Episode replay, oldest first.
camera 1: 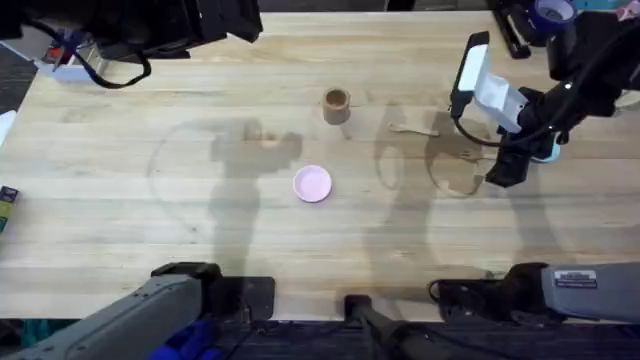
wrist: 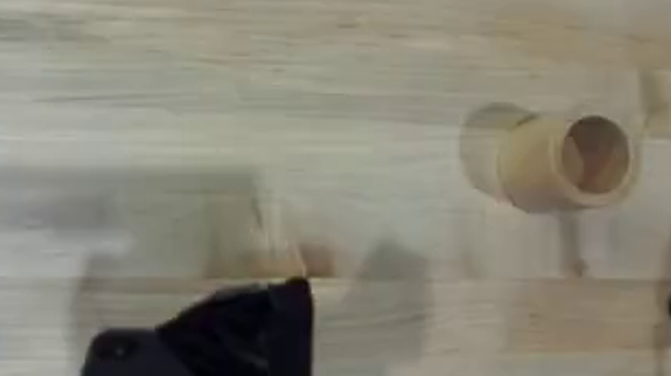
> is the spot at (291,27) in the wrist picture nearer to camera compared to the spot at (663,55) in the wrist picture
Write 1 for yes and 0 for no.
1
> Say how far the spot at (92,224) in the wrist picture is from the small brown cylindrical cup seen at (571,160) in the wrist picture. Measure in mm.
Straight line: 274 mm.
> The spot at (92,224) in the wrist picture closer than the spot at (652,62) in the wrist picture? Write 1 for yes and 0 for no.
1
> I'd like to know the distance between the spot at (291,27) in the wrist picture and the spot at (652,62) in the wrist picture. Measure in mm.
They're about 243 mm apart.
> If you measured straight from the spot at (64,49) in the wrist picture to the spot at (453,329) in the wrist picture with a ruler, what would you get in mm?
~271 mm
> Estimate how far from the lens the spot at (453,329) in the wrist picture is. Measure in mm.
472 mm or so.
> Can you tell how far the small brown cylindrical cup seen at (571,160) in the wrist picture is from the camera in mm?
Close to 470 mm.
